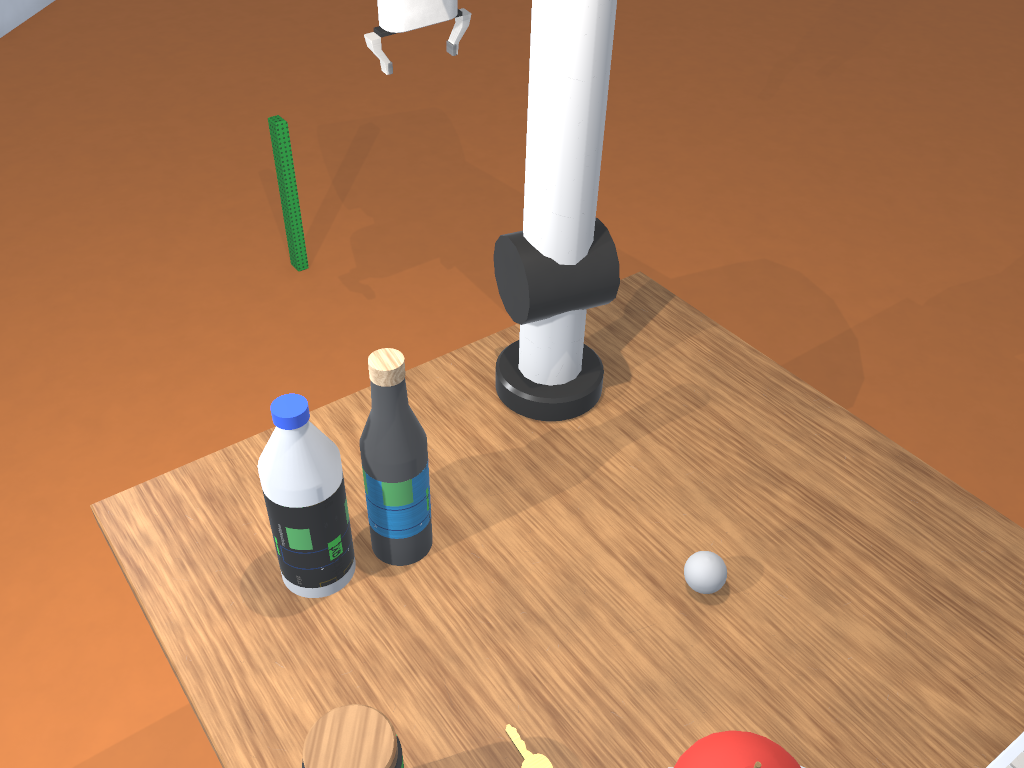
Between pixel (574,357) and the bottle @ (395,466), the one more in the foreground is the bottle @ (395,466).
Judging by eye, the ball @ (705,572) is 0.843 meters from the camera.
The estimated depth of pixel (682,159) from the camera is 2.960 meters.
From where the picture was taken, pixel (32,331) is about 2.203 meters away.
In this photo, of pixel (236,346) and pixel (418,491), the one closer to the camera is pixel (418,491).
Seen from the camera, pixel (505,325) lies at a depth of 2.259 meters.
The camera's distance to pixel (327,578) comes out to 0.842 meters.
